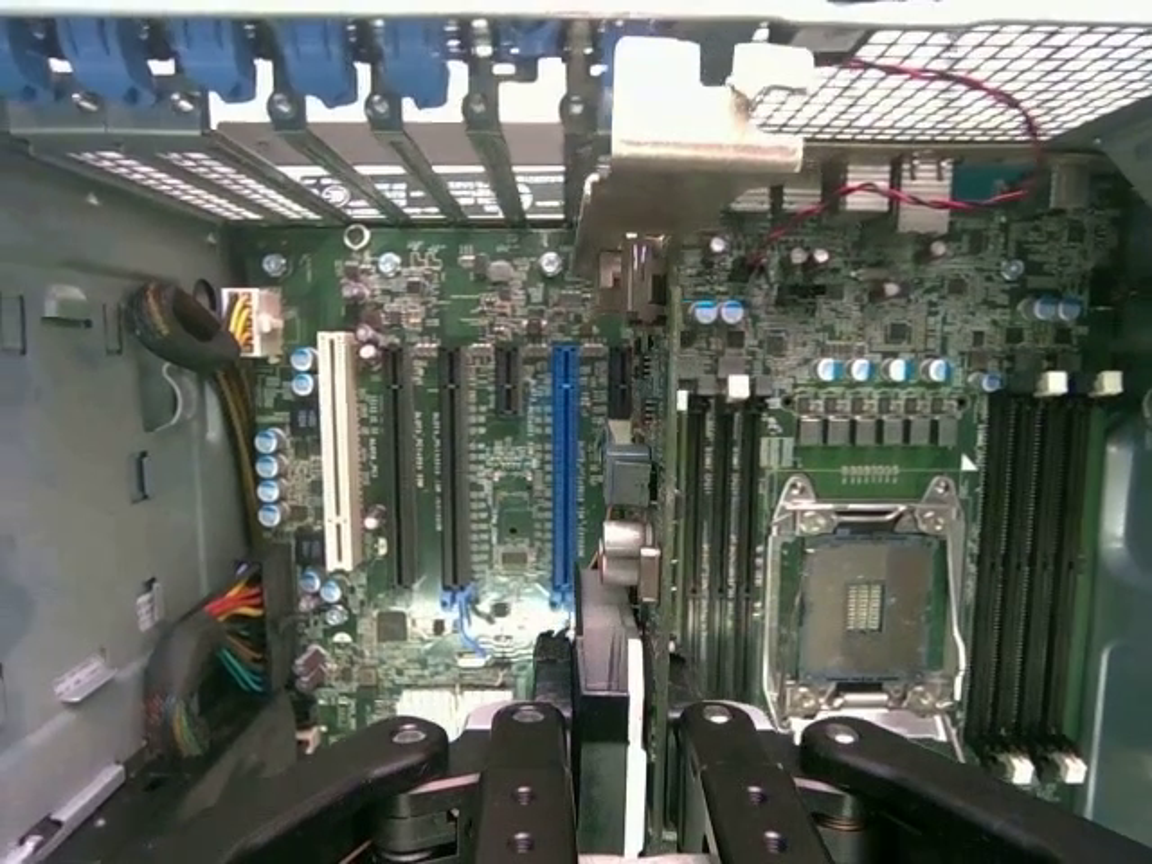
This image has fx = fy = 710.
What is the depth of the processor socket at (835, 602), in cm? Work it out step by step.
Physical span ≈ 7.3 cm
Edge pixels: (765, 602), (960, 602)
Span in pixels = 960 − 765 = 195 px
Depth = focal length × physical span ÷ span in pixels = 710 × 7.3 ÷ 195 = 26.6 cm
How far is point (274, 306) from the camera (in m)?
0.250
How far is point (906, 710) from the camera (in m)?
0.272
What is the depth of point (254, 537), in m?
0.264
